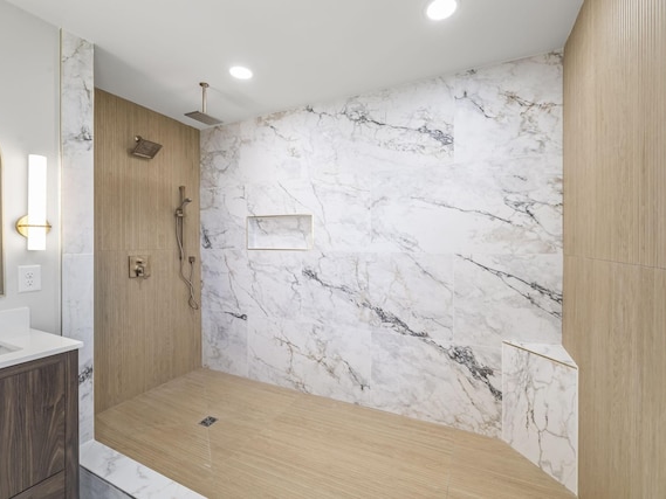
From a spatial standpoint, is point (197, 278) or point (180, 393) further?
point (197, 278)

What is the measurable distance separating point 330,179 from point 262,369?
182cm

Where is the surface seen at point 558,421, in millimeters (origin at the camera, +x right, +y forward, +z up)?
(1186, 1547, -901)

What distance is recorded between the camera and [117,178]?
96.3 inches

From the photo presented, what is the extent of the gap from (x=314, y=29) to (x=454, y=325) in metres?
1.99

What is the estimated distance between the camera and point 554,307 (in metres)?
1.78

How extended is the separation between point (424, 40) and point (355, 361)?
2.22 meters

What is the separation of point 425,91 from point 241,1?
127cm

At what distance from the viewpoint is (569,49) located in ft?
5.34

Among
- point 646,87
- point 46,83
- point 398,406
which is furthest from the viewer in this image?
point 398,406

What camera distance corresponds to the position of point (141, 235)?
2.61 m

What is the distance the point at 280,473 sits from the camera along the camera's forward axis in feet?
5.56

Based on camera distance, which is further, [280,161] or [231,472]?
[280,161]

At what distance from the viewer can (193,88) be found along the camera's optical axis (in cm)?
230

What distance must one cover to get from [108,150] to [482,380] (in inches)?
125

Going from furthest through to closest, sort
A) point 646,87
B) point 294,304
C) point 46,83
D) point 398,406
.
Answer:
1. point 294,304
2. point 398,406
3. point 46,83
4. point 646,87

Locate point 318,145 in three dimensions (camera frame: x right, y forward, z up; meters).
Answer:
(-0.11, 2.50, 0.86)

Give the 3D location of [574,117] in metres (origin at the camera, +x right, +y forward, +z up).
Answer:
(1.27, 1.55, 0.70)

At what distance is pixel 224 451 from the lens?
73.8 inches

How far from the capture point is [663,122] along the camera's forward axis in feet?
2.53

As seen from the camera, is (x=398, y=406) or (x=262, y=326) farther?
(x=262, y=326)

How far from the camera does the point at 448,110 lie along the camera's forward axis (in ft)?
6.69

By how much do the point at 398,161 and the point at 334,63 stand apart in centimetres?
78
